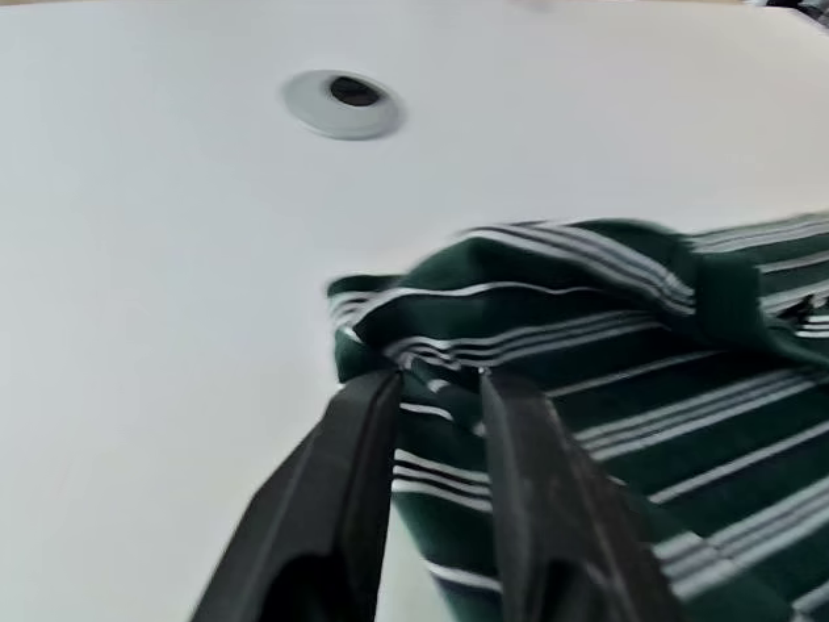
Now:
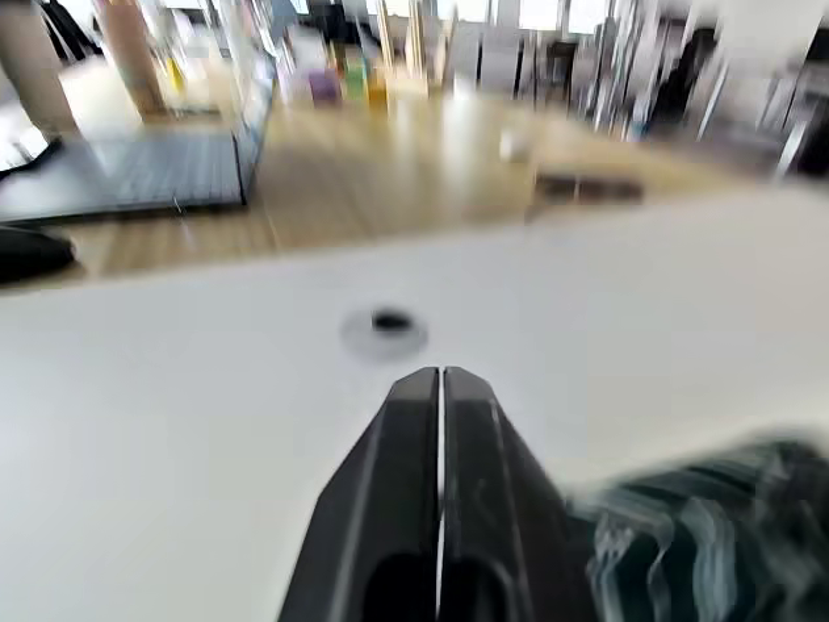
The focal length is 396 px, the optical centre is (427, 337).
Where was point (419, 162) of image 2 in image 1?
out of view
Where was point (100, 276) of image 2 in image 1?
out of view
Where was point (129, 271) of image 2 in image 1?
out of view
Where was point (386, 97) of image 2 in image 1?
out of view
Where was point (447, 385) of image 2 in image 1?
on the gripper
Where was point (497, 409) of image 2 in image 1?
on the gripper
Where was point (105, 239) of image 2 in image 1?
out of view
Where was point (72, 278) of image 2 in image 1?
out of view
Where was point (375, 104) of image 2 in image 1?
out of view
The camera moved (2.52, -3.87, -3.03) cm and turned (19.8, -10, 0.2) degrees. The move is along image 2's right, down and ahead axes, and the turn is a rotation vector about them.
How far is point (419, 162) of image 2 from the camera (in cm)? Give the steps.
Match in image 1: out of view, so can't triangulate
Depth ~ 58.4 cm
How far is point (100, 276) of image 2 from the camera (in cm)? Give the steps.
Match in image 1: out of view, so can't triangulate
Depth ~ 30.9 cm
